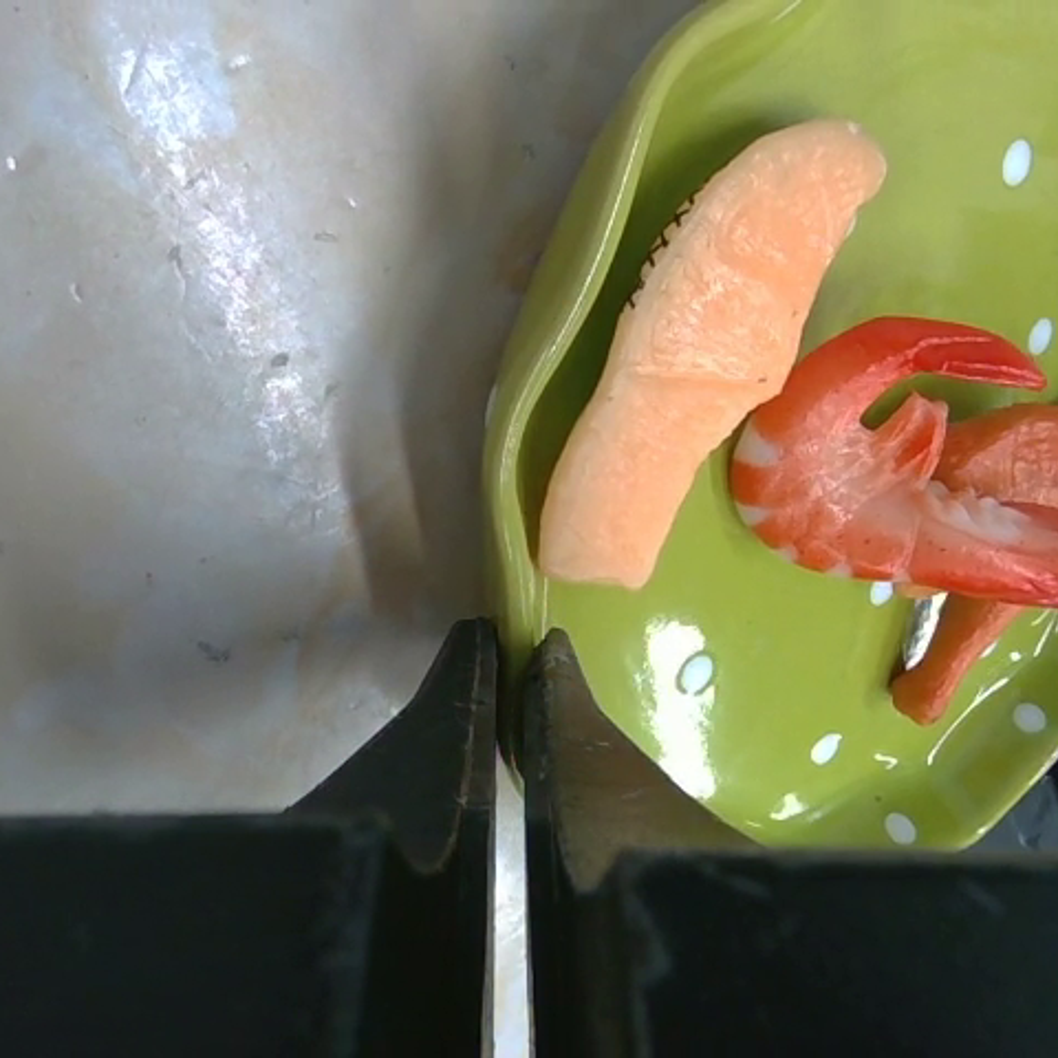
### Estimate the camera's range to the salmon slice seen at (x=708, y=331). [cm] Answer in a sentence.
I'd say 13.2 cm.

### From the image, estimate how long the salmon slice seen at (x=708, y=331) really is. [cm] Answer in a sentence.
It measures roughly 7.2 cm.

